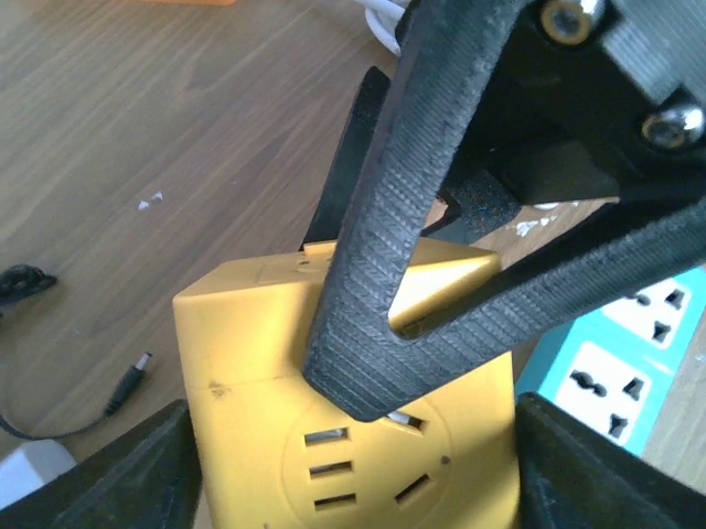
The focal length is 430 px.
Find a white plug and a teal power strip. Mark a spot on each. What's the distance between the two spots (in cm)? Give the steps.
White plug: pixel (603, 391), depth ≈ 19.1 cm
Teal power strip: pixel (607, 366), depth ≈ 19.3 cm
Offset across the image ≈ 1.1 cm
Depth offset = 19.3 - 19.1 = 0.2 cm
Total distance = sqrt(offset across the image^2 + depth offset^2) = sqrt(1.1^2 + 0.2^2) = 1.1 cm
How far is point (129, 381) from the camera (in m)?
0.210
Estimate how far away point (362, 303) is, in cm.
6.2
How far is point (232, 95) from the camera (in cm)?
26.8
